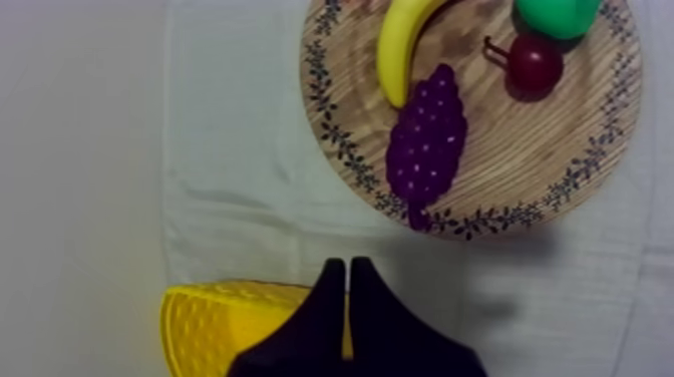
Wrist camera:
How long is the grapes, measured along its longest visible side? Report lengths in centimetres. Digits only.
12.8
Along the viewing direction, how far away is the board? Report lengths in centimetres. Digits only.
29.5
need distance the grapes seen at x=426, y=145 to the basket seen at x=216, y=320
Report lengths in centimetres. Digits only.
34.4
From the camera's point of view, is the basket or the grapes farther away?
basket
